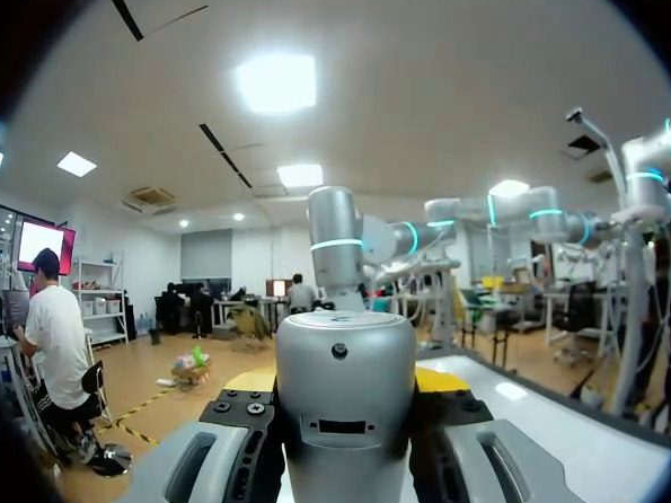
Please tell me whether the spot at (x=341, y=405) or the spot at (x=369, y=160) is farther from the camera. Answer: The spot at (x=369, y=160).
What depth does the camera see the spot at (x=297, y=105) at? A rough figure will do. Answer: Around 1.8 meters.
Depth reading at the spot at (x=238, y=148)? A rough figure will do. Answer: Around 2.5 meters.
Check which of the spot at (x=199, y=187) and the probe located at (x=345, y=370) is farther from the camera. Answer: The spot at (x=199, y=187).
